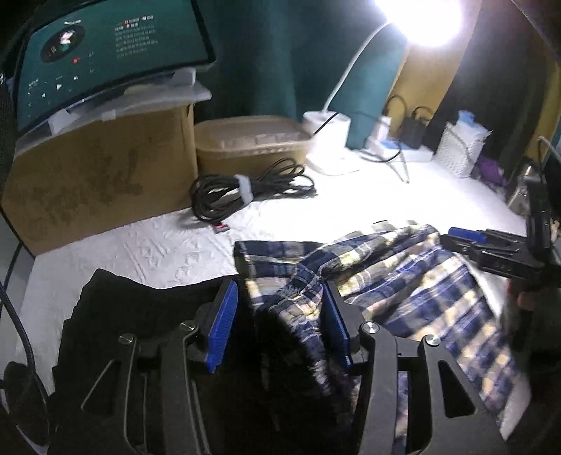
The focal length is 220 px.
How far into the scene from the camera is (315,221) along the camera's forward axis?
0.775ft

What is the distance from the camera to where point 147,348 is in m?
0.065

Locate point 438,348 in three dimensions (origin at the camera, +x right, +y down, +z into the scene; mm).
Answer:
(62, 46, 57)

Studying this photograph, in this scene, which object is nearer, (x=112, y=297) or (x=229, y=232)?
(x=112, y=297)

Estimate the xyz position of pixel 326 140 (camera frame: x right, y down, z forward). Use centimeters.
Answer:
(7.5, -14.5, 31.3)

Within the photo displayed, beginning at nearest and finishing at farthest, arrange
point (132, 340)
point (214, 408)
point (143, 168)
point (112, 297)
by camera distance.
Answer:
point (132, 340)
point (214, 408)
point (112, 297)
point (143, 168)

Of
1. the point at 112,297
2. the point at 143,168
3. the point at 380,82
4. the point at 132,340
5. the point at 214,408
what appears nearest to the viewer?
the point at 132,340

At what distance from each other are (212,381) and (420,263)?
18.5cm

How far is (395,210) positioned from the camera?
27.1 cm

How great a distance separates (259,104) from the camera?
0.297 metres

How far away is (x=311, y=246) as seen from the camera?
6.40 inches

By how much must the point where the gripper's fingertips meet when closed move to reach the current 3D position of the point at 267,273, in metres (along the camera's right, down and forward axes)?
(-0.007, -0.007, 0.006)

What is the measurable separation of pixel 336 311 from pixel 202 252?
0.471 feet

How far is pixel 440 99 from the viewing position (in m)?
0.319

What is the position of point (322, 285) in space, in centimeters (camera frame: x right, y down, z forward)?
(2.3, 2.9, 11.1)

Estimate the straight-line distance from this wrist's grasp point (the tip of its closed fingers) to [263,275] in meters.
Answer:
0.013

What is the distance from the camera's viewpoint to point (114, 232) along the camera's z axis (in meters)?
0.192

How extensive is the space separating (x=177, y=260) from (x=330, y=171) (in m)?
0.243

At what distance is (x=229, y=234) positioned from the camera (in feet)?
0.693

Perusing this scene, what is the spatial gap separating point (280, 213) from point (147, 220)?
0.507ft

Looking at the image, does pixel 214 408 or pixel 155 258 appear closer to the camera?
pixel 214 408

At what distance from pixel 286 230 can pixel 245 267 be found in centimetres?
9.3

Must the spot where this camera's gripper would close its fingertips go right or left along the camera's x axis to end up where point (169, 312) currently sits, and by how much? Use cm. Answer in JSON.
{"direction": "left", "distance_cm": 7.9}

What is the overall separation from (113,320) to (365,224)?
0.881 feet

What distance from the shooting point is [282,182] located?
0.842 ft

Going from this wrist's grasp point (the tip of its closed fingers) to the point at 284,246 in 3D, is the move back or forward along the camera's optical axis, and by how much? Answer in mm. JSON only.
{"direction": "forward", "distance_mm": 25}

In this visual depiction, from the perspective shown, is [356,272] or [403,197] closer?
[356,272]
